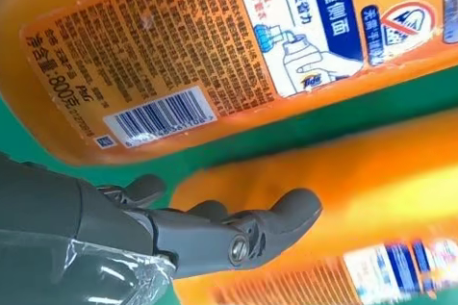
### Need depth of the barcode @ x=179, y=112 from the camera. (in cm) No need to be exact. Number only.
13

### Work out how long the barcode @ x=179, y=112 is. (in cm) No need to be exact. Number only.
3

